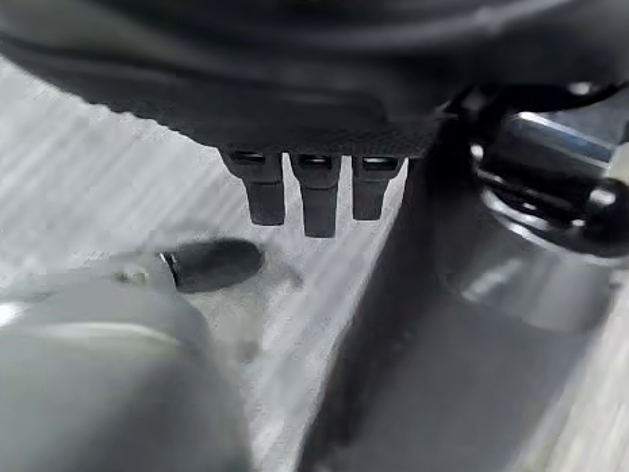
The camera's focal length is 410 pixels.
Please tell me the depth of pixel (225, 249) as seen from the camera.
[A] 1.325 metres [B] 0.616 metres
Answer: [B]
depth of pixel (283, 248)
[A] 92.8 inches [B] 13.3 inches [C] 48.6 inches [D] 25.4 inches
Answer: [D]
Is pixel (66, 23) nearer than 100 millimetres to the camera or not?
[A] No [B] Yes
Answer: [B]
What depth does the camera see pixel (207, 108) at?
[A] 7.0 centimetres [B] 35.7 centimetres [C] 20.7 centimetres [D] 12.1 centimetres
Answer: [A]
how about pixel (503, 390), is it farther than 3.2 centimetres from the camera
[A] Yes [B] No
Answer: [A]
